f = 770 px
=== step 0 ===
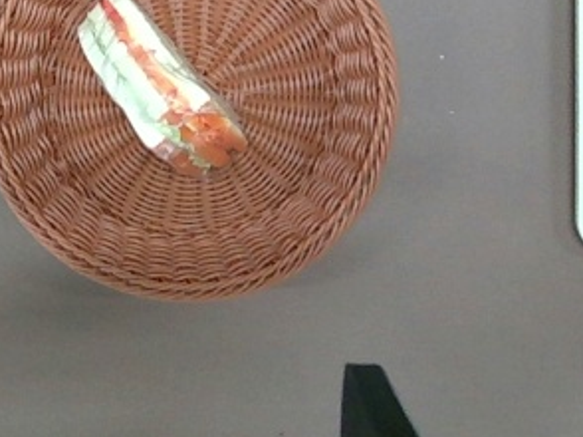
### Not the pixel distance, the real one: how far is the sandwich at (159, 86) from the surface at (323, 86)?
roughly 15.4 centimeters

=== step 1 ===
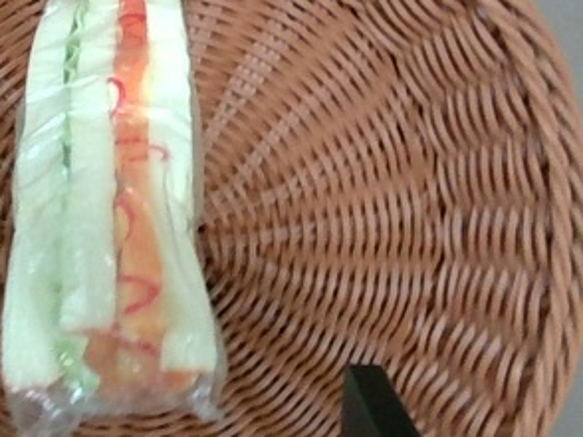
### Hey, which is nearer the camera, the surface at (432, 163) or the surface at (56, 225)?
It looks like the surface at (56, 225) is nearer.

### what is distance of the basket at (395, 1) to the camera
Around 26.4 centimeters.

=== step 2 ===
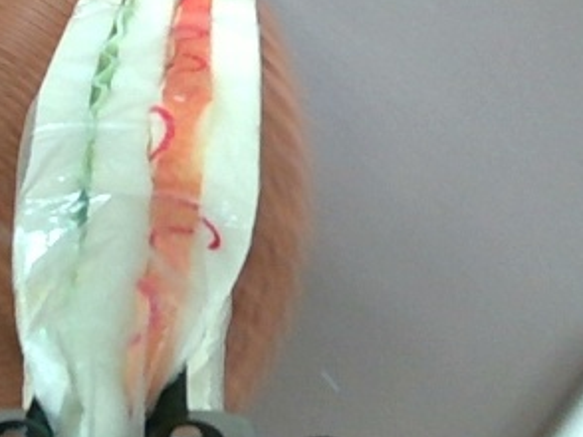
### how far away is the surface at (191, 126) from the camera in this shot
Estimated at 16.5 centimeters.

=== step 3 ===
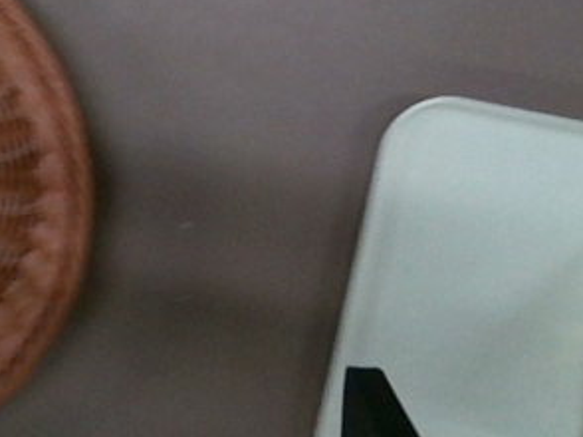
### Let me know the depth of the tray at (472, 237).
About 45.1 centimeters.

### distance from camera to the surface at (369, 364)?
The surface at (369, 364) sits about 46.4 centimeters away.

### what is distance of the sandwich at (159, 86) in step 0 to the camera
I'd say 46.1 centimeters.

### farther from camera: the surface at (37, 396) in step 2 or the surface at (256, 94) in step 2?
That's the surface at (256, 94) in step 2.

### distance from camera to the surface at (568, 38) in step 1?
Looks like 30.8 centimeters.

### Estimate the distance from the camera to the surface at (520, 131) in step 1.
Roughly 26.4 centimeters from the viewpoint.

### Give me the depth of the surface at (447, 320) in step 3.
Its depth is about 46.1 centimeters.

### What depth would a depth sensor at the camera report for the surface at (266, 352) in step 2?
The camera is 29.3 centimeters from the surface at (266, 352) in step 2.

